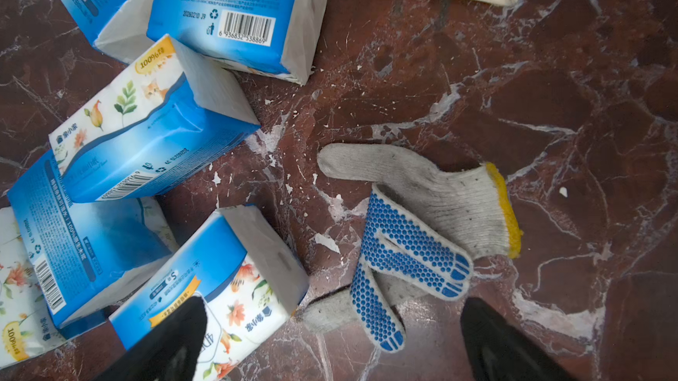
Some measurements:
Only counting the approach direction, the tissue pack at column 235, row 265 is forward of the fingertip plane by 7.5 centimetres.
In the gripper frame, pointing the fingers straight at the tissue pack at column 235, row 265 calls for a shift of 7.1 centimetres left and 6.2 centimetres down.
